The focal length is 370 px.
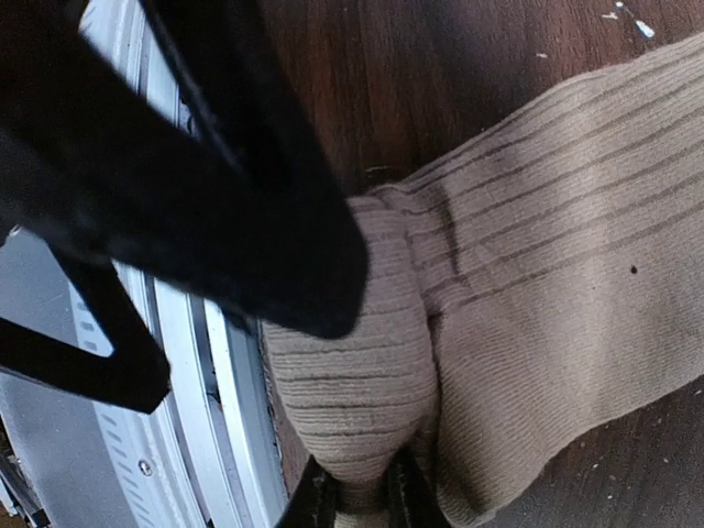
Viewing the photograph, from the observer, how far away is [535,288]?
8.1cm

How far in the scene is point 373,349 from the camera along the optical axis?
7.7cm

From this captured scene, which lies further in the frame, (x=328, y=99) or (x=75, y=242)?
(x=328, y=99)

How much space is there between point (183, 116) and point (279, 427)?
0.396 ft

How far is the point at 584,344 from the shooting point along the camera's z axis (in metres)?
0.077

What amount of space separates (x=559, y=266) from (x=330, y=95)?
0.252ft

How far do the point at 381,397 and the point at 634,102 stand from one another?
91 millimetres

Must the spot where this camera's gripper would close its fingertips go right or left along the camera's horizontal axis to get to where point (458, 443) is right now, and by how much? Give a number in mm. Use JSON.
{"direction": "right", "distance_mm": 21}

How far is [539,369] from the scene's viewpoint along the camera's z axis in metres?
0.079

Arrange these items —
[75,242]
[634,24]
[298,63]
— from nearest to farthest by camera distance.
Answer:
[75,242], [634,24], [298,63]

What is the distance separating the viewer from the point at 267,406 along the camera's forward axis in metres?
0.127

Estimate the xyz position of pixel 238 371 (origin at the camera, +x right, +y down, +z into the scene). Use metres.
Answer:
(-0.043, 0.040, 0.128)

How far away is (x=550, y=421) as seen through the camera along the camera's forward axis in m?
0.077

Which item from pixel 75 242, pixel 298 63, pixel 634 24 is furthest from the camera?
pixel 298 63

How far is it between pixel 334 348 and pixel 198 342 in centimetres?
8.1

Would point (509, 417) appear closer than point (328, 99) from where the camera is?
Yes

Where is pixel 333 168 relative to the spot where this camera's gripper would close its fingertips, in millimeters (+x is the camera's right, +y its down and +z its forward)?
(-8, -81, 11)

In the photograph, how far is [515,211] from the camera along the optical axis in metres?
0.081

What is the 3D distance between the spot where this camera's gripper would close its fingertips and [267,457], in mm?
58

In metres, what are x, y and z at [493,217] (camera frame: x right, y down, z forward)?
(0.032, -0.010, 0.083)

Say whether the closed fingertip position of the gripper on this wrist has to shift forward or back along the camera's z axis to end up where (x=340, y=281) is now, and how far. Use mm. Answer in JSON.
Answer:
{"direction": "back", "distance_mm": 49}

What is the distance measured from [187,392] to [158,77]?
13.1cm

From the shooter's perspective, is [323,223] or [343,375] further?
[343,375]

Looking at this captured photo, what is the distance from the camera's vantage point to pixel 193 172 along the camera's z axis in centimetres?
2.8

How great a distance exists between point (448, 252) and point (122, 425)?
191 mm

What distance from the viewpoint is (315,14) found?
9.9cm

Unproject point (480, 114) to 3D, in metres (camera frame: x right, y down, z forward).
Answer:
(0.031, -0.037, 0.086)
